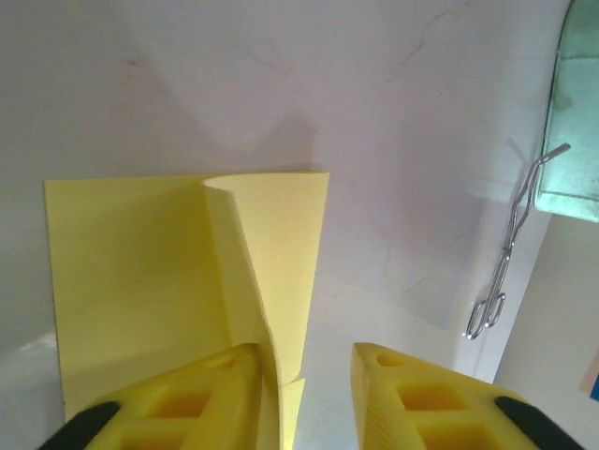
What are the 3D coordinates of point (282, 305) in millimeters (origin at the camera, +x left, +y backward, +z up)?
(8, -156, -34)

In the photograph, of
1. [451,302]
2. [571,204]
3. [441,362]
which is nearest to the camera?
[451,302]

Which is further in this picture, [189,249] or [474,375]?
[474,375]

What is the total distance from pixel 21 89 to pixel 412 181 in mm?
183

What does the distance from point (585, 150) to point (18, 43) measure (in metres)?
0.485

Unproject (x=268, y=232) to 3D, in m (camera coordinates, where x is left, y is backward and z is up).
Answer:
(0.012, -0.137, -0.003)

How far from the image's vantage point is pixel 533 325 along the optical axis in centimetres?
64.9

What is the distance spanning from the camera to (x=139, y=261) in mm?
105

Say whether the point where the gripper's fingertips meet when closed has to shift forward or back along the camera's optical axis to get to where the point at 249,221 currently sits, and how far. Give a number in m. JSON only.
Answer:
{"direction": "forward", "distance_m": 0.035}

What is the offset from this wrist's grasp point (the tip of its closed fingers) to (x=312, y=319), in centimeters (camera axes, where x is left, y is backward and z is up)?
(-0.4, -8.3, -1.0)

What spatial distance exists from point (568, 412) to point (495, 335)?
0.778 ft

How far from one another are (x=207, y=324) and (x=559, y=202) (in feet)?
1.546

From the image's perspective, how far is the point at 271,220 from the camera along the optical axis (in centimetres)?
13.7

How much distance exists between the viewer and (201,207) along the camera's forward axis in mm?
115

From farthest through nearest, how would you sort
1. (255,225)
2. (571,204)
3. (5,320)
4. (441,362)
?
(571,204) → (441,362) → (255,225) → (5,320)

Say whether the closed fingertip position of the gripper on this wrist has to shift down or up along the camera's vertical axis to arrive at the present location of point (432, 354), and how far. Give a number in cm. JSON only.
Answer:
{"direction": "down", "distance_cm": 8.4}

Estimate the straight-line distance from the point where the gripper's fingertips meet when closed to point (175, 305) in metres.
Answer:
0.049

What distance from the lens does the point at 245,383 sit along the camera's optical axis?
0.074 meters

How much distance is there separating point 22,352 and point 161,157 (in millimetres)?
59

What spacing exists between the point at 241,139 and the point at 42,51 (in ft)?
0.184

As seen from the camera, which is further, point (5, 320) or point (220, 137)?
point (220, 137)

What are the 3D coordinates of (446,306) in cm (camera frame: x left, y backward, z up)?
(-13.0, -32.4, -7.2)

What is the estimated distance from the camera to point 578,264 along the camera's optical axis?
24.23 inches

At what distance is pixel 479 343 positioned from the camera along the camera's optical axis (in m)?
0.468

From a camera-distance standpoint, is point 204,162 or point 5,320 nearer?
point 5,320

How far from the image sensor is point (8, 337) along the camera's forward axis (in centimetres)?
8.6

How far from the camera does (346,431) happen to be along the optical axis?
241mm
